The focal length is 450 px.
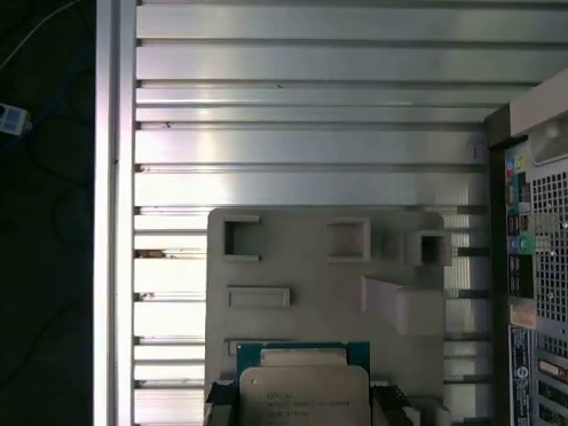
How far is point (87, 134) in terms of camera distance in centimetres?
122.6

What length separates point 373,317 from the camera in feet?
1.351

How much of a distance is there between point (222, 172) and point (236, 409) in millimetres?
304

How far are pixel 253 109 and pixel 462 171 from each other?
20.5 cm

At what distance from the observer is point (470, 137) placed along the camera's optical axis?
1.424 feet

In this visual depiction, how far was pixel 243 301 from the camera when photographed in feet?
1.300

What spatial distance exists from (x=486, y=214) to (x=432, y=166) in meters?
0.068

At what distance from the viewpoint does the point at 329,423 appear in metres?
0.140

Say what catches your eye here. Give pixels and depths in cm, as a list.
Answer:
- tray [301, 250]: 41.3 cm
- table [313, 64]: 43.4 cm
- cpu [304, 419]: 14.0 cm

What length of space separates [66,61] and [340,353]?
1.338 m

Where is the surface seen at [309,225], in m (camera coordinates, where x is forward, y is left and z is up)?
(0.415, -0.023, -0.011)

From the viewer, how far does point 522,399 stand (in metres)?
0.399

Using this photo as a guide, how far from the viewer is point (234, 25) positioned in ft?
1.422

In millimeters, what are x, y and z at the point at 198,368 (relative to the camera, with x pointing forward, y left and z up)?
(408, 78, -142)

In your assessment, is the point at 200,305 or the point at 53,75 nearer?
the point at 200,305

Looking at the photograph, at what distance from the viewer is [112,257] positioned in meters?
0.414

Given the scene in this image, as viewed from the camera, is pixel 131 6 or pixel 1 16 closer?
pixel 131 6

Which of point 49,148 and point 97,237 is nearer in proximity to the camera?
point 97,237
